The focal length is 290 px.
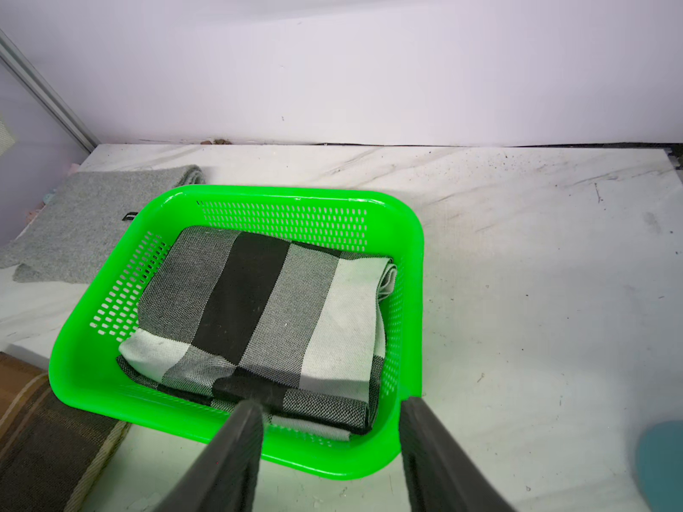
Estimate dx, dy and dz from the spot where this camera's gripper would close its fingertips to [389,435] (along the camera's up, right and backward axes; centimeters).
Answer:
(-7.8, 4.0, -12.7)

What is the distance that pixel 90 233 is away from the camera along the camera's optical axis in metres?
0.464

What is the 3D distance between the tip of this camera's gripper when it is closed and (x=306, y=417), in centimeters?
19.6

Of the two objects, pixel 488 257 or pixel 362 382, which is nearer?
pixel 362 382

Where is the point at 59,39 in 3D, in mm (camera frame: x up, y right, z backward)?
(354, -495, -472)

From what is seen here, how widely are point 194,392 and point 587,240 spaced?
20.01 inches

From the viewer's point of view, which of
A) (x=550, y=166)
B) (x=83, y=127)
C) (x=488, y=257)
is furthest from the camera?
(x=83, y=127)

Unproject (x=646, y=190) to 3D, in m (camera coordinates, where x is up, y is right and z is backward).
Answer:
(0.084, 0.420, -0.415)

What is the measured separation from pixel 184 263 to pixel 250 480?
35.3 cm

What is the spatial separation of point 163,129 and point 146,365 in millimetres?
483

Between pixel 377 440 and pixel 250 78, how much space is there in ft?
1.691

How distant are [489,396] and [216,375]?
29.2 centimetres

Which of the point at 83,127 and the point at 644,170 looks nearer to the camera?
the point at 644,170

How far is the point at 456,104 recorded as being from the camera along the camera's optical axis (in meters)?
0.461

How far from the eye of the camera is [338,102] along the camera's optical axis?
48.4 centimetres

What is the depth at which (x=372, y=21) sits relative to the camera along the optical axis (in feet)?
1.272

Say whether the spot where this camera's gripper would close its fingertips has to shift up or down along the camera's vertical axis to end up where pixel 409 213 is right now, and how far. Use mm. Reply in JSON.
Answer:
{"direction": "up", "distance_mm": 94}

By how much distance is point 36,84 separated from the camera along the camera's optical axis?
0.538 meters

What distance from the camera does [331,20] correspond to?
39.4cm

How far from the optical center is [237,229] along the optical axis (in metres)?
0.424

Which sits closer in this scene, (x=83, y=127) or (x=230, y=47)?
(x=230, y=47)

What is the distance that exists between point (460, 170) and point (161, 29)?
521 millimetres

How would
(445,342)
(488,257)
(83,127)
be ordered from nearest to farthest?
1. (445,342)
2. (488,257)
3. (83,127)

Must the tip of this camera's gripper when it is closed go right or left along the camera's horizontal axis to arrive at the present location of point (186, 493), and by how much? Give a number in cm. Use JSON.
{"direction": "left", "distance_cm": 2.7}

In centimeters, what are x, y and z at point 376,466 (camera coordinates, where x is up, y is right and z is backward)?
(-14.3, 2.5, -21.2)

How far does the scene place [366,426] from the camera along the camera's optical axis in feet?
0.842

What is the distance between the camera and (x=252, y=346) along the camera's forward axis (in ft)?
1.104
